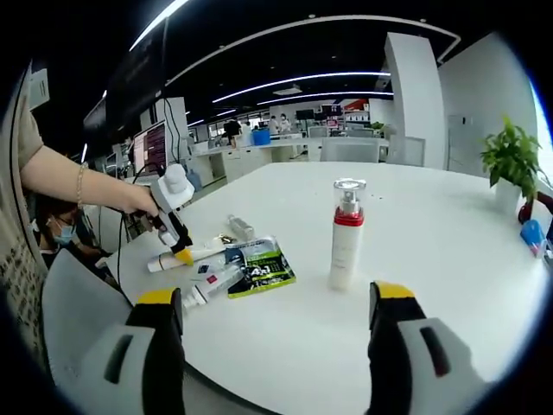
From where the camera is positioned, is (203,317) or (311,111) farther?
(311,111)

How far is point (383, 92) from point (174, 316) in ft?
21.781

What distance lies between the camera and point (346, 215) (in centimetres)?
20.6

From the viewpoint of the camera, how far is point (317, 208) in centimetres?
52.2

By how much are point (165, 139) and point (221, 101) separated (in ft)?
17.717

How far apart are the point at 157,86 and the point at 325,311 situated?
0.702m

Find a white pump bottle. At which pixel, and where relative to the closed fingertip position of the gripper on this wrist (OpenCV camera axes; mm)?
[346,233], offset (75, -23, 80)

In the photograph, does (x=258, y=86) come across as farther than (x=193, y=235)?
Yes

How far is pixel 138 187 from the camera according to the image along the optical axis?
0.255 meters

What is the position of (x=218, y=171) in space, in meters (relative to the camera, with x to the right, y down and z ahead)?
(-1.316, -0.824, 4.030)

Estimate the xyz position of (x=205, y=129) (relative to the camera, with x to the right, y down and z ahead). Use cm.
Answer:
(-222.0, -248.4, 512.4)

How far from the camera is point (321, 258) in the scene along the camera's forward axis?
329 mm

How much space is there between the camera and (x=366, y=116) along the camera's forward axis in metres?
4.744

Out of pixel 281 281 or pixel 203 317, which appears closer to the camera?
pixel 203 317

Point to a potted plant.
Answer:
(511, 160)

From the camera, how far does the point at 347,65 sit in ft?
10.282

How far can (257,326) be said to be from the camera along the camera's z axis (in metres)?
0.213

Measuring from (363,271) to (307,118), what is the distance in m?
5.448

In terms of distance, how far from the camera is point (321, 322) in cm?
20.6
